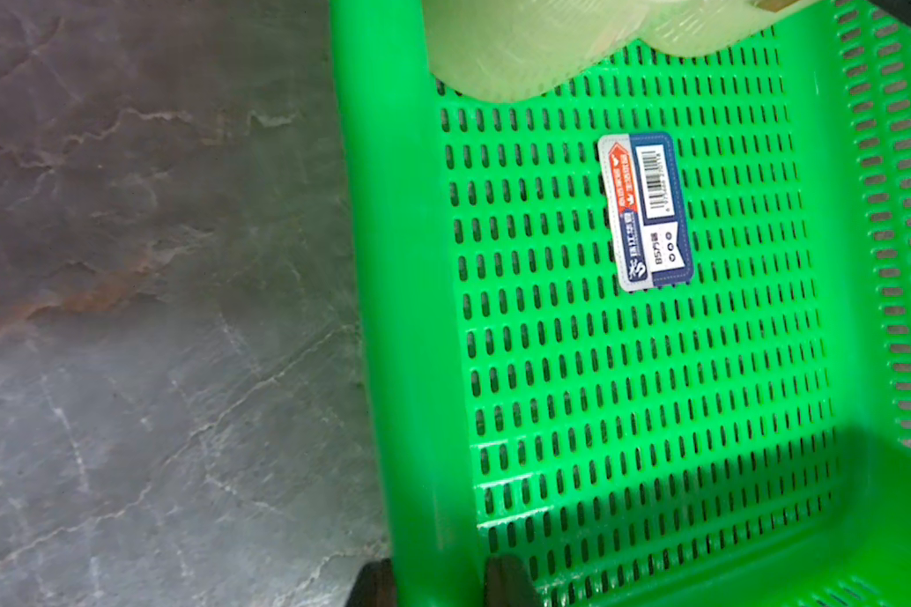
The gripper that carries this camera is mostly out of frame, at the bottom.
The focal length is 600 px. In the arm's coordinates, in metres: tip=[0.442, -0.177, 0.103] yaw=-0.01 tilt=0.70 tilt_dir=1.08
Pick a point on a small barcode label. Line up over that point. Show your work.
Small barcode label: at (651, 157)
Spot straight below the gripper: (442, 586)
Gap right in the picture: about 0.121 m
Gap up in the picture: about 0.102 m
Picture right, in the arm's axes = (cos(yaw), sin(yaw)) = (cos(-0.01), sin(-0.01)) = (1.000, -0.010)
Picture up, in the arm's axes = (-sin(yaw), cos(yaw)) = (0.010, 1.000)
Move = gap right * picture right + gap up * picture up = 0.121 * (1.000, -0.010) + 0.102 * (0.010, 1.000) = (0.122, 0.101) m
Goal = tip + move = (0.442, -0.177) + (0.122, 0.101) = (0.564, -0.076) m
Length of the move = sqrt(0.122^2 + 0.101^2) = 0.158 m
Already lined up (within 0.02 m)? 0.158 >= 0.02, so no
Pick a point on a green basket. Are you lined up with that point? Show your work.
Green basket: at (868, 487)
Spot straight below the gripper: (442, 586)
Gap right in the picture: about 0.226 m
Gap up in the picture: about -0.023 m (measured parallel to the ground, though from here the point appears above the landing spot)
Picture right, in the arm's axes = (cos(yaw), sin(yaw)) = (cos(-0.01), sin(-0.01)) = (1.000, -0.010)
Picture up, in the arm's axes = (-sin(yaw), cos(yaw)) = (0.010, 1.000)
Move = gap right * picture right + gap up * picture up = 0.226 * (1.000, -0.010) + (-0.023) * (0.010, 1.000) = (0.226, -0.025) m
Goal = tip + move = (0.442, -0.177) + (0.226, -0.025) = (0.668, -0.202) m
Length of the move = sqrt(0.226^2 + (-0.025)^2) = 0.227 m
Lined up (within 0.02 m)? 0.227 >= 0.02, so no
